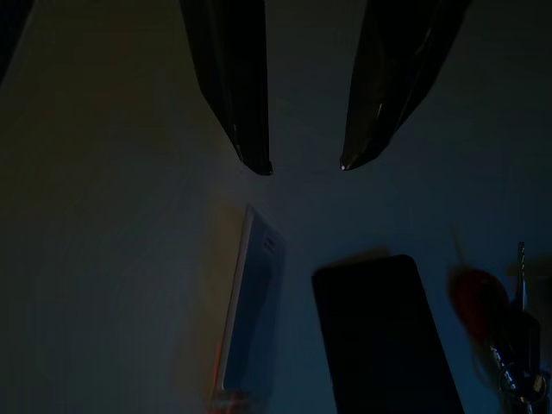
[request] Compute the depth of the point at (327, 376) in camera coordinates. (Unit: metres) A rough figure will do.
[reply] Estimated at 0.07 metres.
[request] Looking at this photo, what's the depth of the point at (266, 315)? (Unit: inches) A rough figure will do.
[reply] Somewhere near 3 inches.
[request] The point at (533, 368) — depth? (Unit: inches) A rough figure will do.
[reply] 3 inches from the camera.
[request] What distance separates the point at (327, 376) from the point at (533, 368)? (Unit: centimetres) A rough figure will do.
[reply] That's roughly 4 centimetres.
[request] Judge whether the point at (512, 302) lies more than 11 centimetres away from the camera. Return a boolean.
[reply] False
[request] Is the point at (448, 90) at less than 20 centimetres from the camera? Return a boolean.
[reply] True
